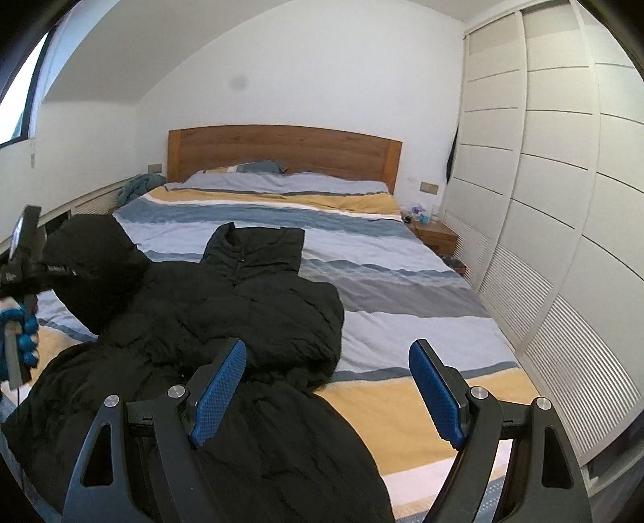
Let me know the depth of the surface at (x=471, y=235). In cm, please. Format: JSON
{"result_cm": 152.6}
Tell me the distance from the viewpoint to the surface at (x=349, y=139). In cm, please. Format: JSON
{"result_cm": 162.8}
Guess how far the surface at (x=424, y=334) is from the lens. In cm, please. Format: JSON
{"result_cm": 52.4}
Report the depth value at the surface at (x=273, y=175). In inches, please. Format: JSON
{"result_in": 61.0}
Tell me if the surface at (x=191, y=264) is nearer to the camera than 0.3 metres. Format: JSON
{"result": false}
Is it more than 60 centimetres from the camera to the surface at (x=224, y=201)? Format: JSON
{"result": true}
